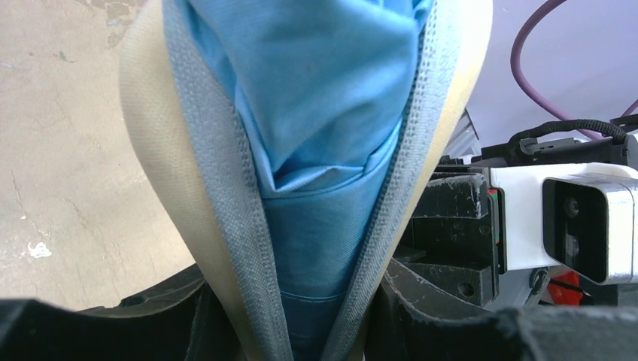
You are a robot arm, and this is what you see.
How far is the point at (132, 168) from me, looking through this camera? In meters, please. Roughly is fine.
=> 0.42
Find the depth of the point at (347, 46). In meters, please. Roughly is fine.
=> 0.05
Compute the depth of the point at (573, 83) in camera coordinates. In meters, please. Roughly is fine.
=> 0.62
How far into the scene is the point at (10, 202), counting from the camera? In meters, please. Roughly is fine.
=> 0.36
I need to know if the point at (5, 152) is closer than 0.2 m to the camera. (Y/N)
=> N.
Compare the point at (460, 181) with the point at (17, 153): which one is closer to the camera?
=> point at (460, 181)
